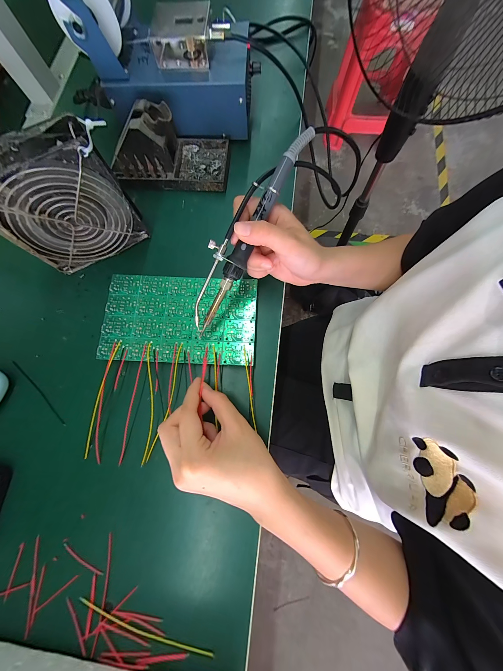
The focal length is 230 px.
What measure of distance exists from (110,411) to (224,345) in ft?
0.478

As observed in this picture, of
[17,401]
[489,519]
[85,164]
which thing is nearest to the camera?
[489,519]

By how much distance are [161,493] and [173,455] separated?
0.084 meters

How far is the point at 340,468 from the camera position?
0.331 m

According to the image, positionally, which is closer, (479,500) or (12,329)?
(479,500)

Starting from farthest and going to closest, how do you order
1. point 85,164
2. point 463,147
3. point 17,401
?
point 463,147 > point 17,401 > point 85,164

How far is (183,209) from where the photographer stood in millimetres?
315

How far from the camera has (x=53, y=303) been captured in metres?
0.287

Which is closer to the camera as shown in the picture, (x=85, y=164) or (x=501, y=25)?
(x=85, y=164)

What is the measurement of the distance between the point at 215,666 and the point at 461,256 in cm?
42.5

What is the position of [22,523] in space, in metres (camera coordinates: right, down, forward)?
(-0.229, 0.189, 0.229)

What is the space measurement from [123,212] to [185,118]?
0.177m

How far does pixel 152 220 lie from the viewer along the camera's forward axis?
31.7cm

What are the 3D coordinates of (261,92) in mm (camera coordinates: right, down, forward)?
(15, -363, 342)

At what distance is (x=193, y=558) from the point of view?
0.721 ft

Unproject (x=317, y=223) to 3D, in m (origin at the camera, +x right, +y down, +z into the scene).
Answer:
(0.352, -0.593, 1.212)

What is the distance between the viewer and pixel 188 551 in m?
0.222

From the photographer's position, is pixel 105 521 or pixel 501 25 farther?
pixel 501 25

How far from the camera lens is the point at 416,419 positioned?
0.205m

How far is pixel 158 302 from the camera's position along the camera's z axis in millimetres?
267

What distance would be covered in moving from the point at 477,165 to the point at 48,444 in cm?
209.4

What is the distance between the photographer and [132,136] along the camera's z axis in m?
0.269

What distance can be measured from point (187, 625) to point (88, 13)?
60.0 cm
